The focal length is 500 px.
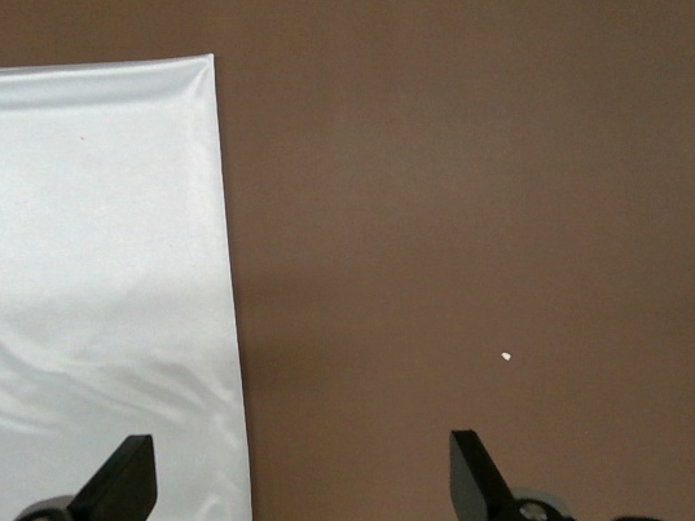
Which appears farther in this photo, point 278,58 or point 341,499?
point 341,499

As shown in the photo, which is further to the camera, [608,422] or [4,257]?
[608,422]

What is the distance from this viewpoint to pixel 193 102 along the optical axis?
0.533m

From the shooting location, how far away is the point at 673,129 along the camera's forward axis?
0.562 meters

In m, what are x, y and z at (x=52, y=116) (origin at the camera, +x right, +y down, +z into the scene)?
(-0.317, -0.155, 0.527)

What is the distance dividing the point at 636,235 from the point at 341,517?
1.534ft

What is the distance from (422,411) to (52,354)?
0.421 metres

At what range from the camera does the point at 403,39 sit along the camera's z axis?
54.0 cm

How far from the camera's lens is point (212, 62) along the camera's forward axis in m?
0.531

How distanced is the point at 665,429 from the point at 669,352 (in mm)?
93

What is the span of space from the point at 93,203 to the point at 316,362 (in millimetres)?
300

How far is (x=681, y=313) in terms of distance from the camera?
1.901 feet

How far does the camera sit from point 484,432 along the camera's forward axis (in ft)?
1.902

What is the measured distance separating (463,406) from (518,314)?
12.2cm

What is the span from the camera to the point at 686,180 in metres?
0.567

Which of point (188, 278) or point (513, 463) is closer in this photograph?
point (188, 278)

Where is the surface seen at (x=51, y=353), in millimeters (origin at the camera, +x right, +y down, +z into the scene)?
(-330, 104, 547)

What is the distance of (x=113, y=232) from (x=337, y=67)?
302 millimetres

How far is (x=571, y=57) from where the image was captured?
55.0 cm

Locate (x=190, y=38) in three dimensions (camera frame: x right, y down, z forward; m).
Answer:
(-0.168, -0.239, 0.529)

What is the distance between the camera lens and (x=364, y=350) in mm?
566
